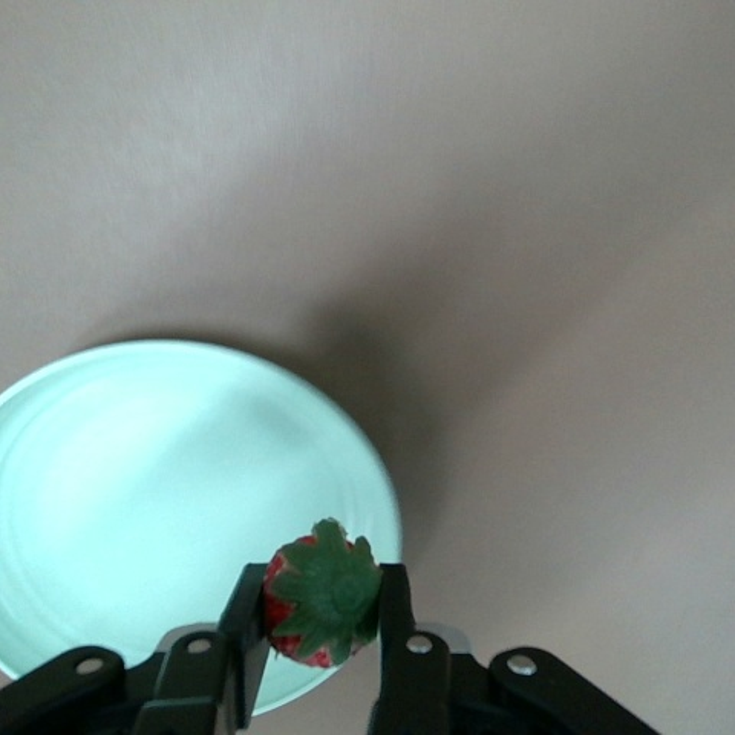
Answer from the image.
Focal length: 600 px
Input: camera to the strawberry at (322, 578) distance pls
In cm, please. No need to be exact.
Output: 14 cm
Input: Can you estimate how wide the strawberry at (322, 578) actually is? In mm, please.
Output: 27 mm
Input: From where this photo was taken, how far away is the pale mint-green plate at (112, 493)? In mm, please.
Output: 269 mm
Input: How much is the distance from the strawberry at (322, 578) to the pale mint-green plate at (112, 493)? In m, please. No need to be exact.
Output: 0.17 m
